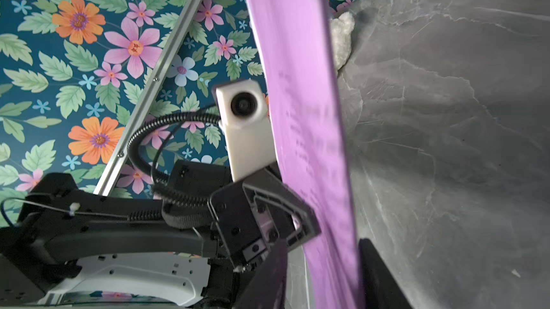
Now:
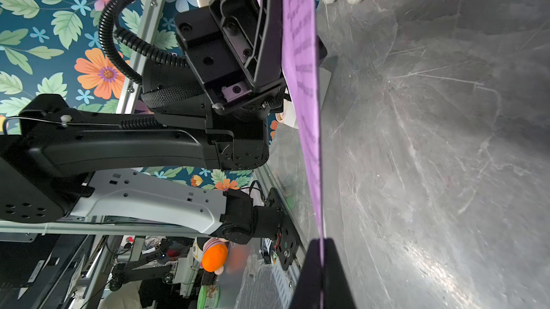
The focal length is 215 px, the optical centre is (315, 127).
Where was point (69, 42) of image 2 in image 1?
[68, 112]
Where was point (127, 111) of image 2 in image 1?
[113, 176]
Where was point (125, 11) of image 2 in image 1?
[127, 85]
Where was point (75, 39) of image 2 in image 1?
[75, 109]
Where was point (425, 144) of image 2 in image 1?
[388, 198]
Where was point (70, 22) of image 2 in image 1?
[75, 95]
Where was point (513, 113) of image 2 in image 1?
[444, 172]
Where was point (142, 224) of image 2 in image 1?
[103, 303]
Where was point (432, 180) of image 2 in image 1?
[396, 230]
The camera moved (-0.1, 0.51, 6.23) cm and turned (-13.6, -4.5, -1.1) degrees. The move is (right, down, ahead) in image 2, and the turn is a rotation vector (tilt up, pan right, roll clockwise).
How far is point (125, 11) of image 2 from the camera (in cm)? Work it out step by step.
In image 1: (127, 85)
Lens distortion: small, but non-square pixels can throw off triangulation
Depth by eye ~ 52.4 cm
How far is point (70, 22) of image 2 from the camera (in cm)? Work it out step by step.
In image 1: (75, 95)
Lens distortion: small, but non-square pixels can throw off triangulation
Depth by eye ~ 48.6 cm
